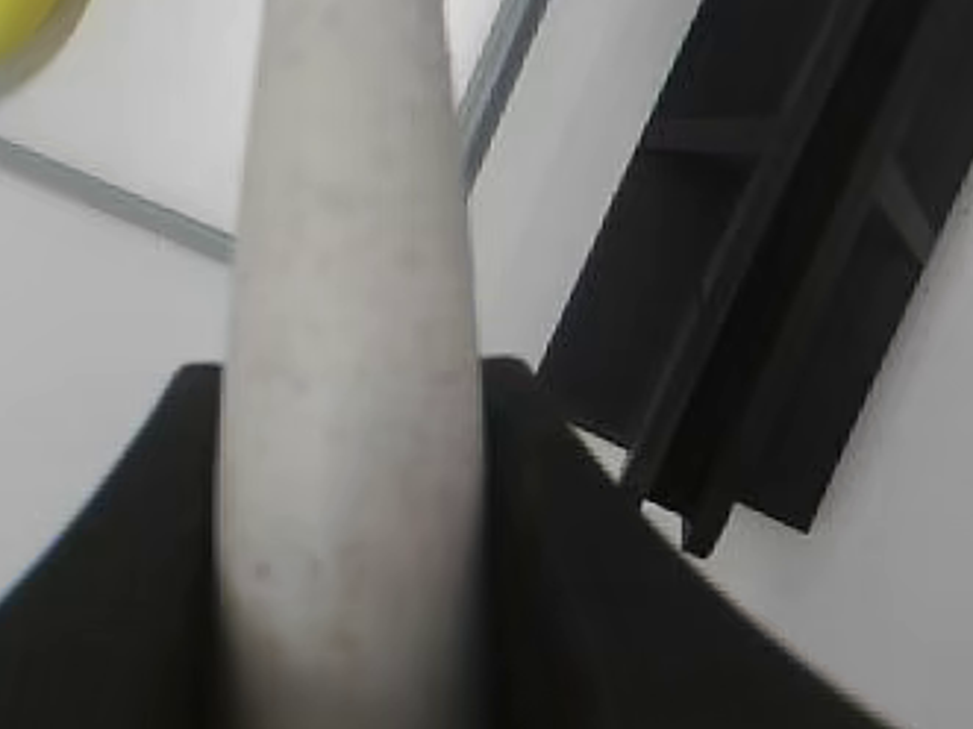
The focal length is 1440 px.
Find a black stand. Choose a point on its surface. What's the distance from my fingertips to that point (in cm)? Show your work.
Where the fingertips would meet: pixel (355, 477), depth ≈ 12.1 cm
Black stand: pixel (856, 39), depth ≈ 25.9 cm
Ahead = object depth − fingertip depth = 25.9 − 12.1 = 13.8 cm
Right of the fingertips ≈ 8.8 cm
Down from the fingertips ≈ -5.0 cm
Distance = √(ahead² + right² + down²) = √(13.8² + 8.8² + (-5.0)²) = 17.1 cm
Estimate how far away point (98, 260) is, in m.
0.418
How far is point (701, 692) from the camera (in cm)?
7.3
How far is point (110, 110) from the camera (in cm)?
41.6
